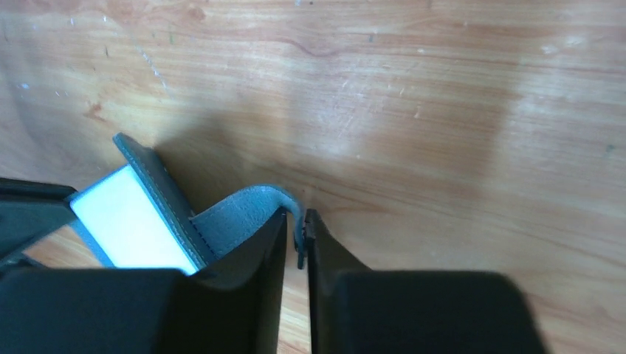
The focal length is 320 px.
> Which is closer: point (590, 117), point (463, 168)?
Point (590, 117)
> Would you say point (232, 173) lies more than 40 centimetres from where the camera is?
No
> What is the depth value of point (582, 293)? A rough figure will do.
11 centimetres
